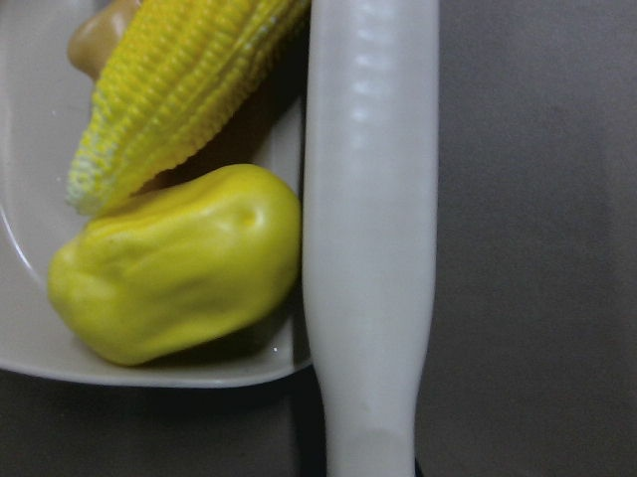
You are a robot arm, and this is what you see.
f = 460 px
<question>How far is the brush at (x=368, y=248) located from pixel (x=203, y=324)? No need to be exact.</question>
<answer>7 centimetres.</answer>
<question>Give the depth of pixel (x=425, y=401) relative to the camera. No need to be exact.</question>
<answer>19 centimetres.</answer>
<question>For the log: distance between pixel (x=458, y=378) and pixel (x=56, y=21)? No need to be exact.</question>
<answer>26 centimetres.</answer>
